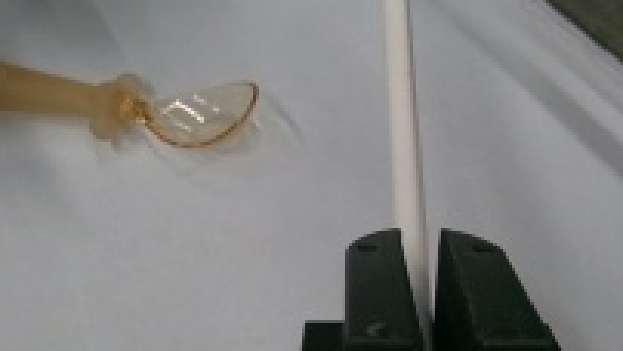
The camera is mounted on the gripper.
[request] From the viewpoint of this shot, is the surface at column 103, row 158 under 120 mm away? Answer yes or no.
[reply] No.
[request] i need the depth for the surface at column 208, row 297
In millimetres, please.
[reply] 193 mm.
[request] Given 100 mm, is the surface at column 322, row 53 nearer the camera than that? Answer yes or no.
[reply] No.
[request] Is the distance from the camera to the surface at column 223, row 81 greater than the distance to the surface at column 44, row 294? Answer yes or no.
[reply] Yes.
